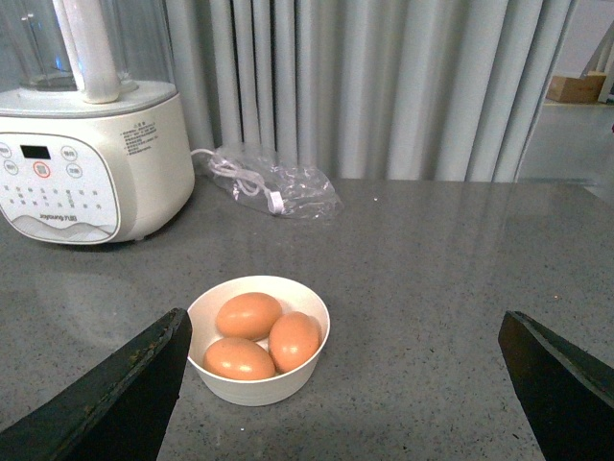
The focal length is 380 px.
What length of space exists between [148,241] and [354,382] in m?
0.326

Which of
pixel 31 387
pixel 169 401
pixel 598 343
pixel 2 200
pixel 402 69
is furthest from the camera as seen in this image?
pixel 402 69

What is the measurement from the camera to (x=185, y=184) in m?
0.534

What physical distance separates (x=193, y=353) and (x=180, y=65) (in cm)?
46.6

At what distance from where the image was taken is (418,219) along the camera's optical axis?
0.559 metres

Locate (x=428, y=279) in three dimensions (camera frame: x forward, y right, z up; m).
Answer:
(0.433, 0.137, -0.050)

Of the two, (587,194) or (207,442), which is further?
(587,194)

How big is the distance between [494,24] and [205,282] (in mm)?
540

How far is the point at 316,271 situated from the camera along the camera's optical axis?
1.456ft

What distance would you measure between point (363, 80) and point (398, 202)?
0.203 meters

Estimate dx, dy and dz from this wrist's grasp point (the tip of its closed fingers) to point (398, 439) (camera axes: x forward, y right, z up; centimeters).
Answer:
(16.9, 5.7, -12.3)

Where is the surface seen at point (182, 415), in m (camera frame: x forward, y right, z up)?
(0.284, -0.093, -0.135)

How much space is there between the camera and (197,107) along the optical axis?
24.29 inches

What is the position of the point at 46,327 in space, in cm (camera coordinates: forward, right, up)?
(36.2, -25.0, -8.8)

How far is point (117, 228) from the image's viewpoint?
1.446 feet

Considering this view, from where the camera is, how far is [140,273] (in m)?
0.436

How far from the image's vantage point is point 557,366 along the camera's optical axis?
78mm

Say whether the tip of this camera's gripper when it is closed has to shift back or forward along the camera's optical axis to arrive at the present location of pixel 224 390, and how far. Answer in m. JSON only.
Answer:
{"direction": "forward", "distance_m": 0.172}

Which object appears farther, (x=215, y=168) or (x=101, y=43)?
(x=215, y=168)

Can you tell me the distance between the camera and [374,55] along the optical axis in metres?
0.594

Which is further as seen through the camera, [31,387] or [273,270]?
[273,270]

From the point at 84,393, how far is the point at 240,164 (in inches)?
23.28

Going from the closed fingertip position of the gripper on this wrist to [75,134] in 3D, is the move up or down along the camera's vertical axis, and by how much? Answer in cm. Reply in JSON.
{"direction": "up", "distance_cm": 12.5}

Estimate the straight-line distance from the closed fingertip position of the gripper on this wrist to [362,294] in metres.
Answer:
0.314

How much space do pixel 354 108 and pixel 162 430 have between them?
617mm

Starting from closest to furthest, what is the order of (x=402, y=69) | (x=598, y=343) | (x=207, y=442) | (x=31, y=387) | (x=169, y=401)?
(x=169, y=401), (x=207, y=442), (x=31, y=387), (x=598, y=343), (x=402, y=69)

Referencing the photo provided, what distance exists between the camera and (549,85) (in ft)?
1.991
